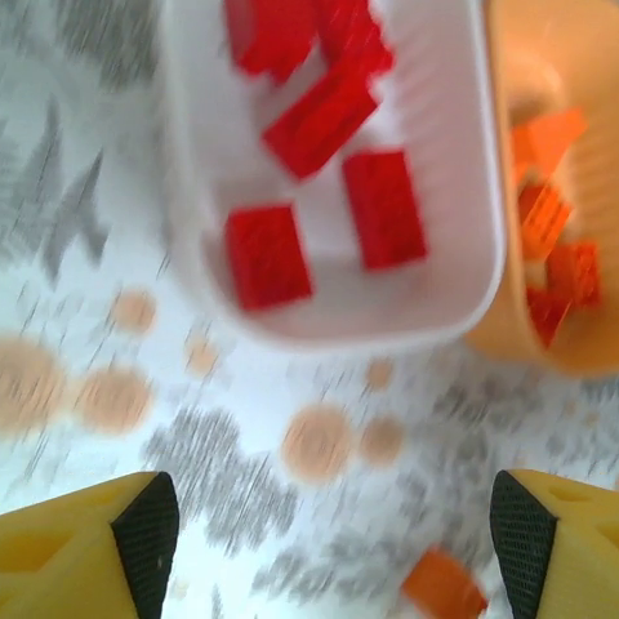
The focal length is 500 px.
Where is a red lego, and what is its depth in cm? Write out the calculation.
Position in the image: (267, 265)
Edges: (254, 208), (278, 304)
Apparent span = sqrt((278 - 254)^2 + (304 - 208)^2) = 99 px
True span ≈ 4.5 cm
Distance from the camera = focal length * true span / apparent span = 500 * 4.5 / 99 = 22.7 cm
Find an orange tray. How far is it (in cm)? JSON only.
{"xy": [562, 54], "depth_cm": 36.3}
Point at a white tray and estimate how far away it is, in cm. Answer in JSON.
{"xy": [433, 112], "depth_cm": 28.2}
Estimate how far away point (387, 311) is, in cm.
27.9
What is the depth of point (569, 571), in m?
0.07
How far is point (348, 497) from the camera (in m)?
0.28
